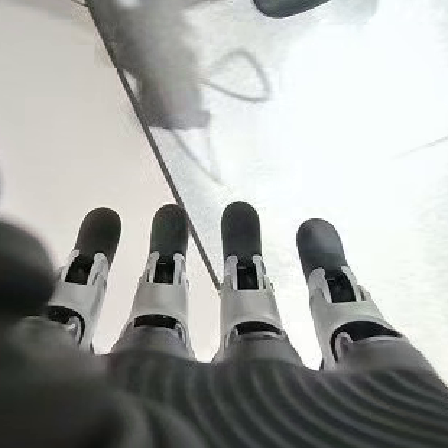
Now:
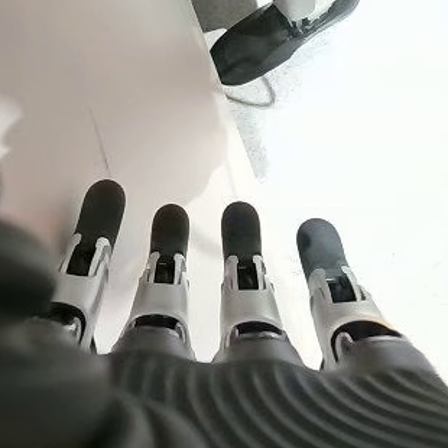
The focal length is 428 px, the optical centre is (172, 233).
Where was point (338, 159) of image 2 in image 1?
[254, 153]
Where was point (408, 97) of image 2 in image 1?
[313, 91]
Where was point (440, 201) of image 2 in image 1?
[349, 189]
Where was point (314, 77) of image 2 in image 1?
[226, 74]
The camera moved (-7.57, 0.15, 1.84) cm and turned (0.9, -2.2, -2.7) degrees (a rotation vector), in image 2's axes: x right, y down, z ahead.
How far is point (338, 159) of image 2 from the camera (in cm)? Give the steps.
Match in image 1: (254, 153)
Lens distortion: small
Without the rotation = (254, 153) rotated by (-0.9, 2.2, 2.7) degrees = (274, 164)
Parallax in x = 274 - 338 = -64 px
Pixels from centre = 274 - 172 = 102 px
Depth = (focal length * move right - pixels from centre * move ahead) / parallax = (428 * (-7.57) - 102 * 1.84) / (-64) = (-3239.96 - 187.68) / (-64) = -3427.64 / (-64) = 53.6 cm
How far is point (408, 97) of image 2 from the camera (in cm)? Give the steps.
Match in image 1: (313, 91)
Lens distortion: small
Without the rotation = (313, 91) rotated by (-0.9, 2.2, 2.7) degrees = (337, 104)
Parallax in x = 337 - 408 = -71 px
Pixels from centre = 337 - 172 = 165 px
Depth = (focal length * move right - pixels from centre * move ahead) / parallax = (428 * (-7.57) - 165 * 1.84) / (-71) = (-3239.96 - 303.6) / (-71) = -3543.56 / (-71) = 49.9 cm
